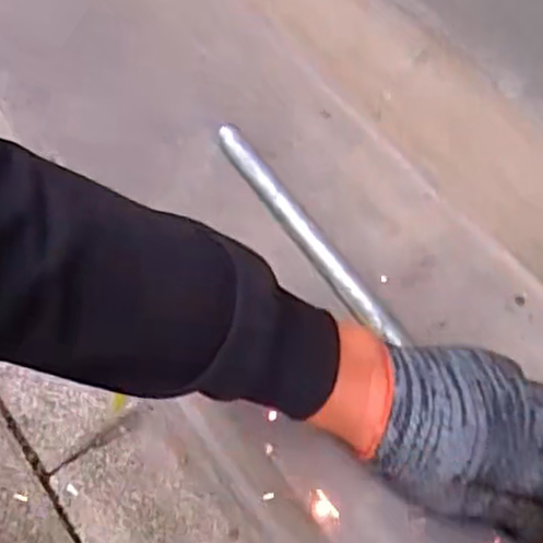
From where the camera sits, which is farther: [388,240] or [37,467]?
[37,467]

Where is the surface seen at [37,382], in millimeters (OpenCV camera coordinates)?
(-225, 106, 720)

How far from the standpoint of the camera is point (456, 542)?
1.657ft

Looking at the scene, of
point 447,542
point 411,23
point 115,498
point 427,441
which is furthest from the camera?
point 115,498

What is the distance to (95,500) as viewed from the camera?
678mm

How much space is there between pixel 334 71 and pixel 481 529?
38.9 centimetres

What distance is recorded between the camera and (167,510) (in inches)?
26.58

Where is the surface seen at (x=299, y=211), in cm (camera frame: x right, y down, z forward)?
(2.2, -4.9, 59.9)

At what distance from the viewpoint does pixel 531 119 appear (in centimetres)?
52.7

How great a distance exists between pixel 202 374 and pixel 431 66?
323 mm

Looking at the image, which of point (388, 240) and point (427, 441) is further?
point (388, 240)

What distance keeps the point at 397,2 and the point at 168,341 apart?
0.340 meters

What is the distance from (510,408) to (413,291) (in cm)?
15.4

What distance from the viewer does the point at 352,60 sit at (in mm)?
648

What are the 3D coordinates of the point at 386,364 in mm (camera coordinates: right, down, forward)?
(69, 55, 465)

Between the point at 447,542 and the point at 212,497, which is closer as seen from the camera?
the point at 447,542

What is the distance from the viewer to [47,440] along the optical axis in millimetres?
702

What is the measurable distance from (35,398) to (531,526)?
0.452 meters

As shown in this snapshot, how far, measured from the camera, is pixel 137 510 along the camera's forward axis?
67.4 centimetres

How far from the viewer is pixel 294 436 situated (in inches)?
20.75

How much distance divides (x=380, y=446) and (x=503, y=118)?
254 mm

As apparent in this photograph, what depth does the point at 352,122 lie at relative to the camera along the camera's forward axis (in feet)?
2.181

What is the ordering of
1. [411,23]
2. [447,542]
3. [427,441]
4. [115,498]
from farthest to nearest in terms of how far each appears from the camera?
[115,498] → [411,23] → [447,542] → [427,441]
